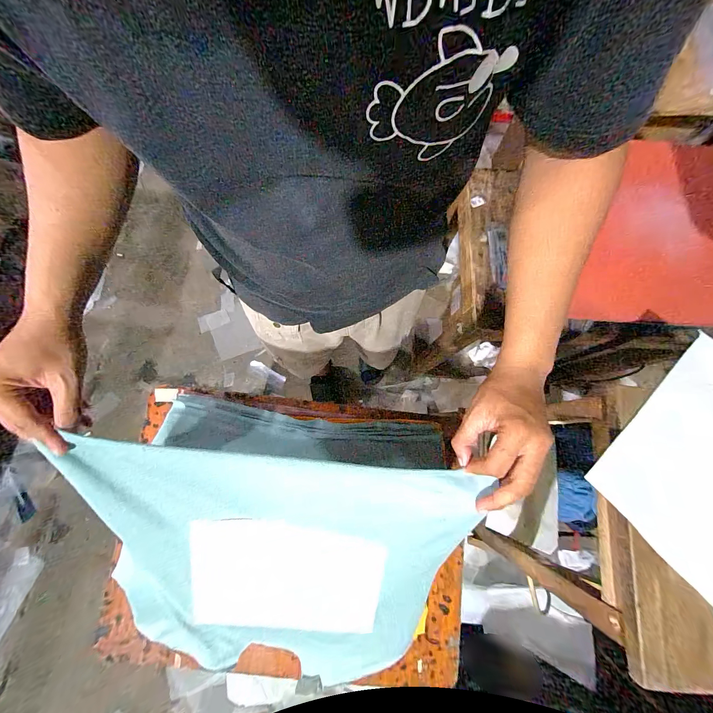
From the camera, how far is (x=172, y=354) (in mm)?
1382

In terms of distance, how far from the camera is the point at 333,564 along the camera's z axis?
451 mm

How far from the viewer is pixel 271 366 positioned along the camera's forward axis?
139.1 cm

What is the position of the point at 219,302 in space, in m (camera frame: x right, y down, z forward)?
(-0.644, -0.253, 1.452)

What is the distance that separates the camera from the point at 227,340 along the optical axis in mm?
1426

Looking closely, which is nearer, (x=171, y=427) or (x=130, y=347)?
(x=171, y=427)

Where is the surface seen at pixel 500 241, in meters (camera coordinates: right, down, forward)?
(0.322, -0.257, 0.694)

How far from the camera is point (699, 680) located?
29.9 centimetres

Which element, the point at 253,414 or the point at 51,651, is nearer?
the point at 253,414

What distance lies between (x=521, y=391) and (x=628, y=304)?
60.0cm

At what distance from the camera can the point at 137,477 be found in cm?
36.4

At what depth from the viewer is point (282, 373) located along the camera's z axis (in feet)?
4.581

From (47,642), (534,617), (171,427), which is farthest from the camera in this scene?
(47,642)

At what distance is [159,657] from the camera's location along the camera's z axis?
0.513 m

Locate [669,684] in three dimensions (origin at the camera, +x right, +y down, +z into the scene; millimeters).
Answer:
(303, 318, 300)

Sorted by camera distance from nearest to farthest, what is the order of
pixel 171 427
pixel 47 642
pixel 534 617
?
pixel 171 427 → pixel 534 617 → pixel 47 642

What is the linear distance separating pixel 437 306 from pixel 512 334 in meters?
0.941

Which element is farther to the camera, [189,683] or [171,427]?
[189,683]

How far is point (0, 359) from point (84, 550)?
4.730 ft

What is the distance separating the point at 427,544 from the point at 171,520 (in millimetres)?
332

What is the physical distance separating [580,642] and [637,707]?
0.480 metres

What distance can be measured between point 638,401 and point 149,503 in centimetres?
59.8

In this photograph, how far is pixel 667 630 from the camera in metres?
0.314
